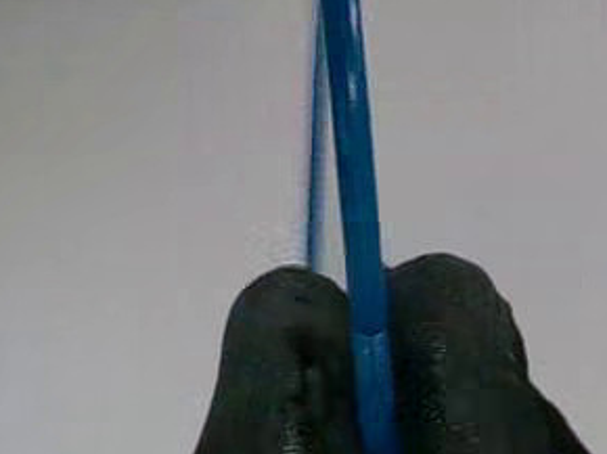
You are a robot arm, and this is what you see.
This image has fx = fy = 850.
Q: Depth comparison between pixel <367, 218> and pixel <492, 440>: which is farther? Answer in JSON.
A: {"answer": "pixel <367, 218>"}
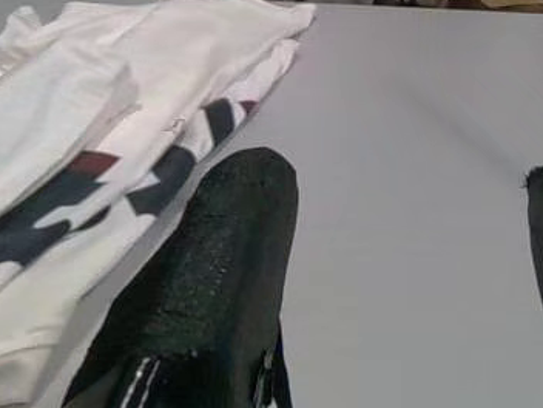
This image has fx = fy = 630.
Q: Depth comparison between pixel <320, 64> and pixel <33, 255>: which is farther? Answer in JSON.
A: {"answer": "pixel <320, 64>"}
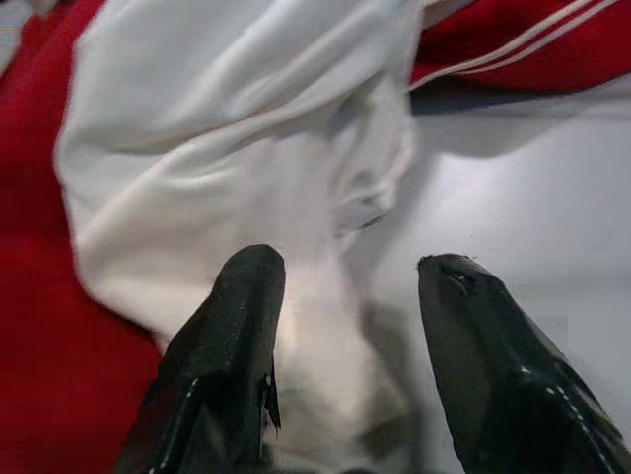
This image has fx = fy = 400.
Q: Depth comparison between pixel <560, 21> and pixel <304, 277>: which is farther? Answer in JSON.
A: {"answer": "pixel <560, 21>"}
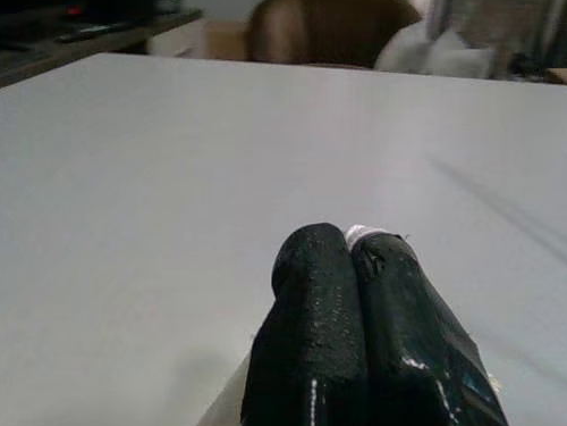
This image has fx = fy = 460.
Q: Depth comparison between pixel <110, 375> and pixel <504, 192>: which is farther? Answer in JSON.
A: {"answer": "pixel <504, 192>"}
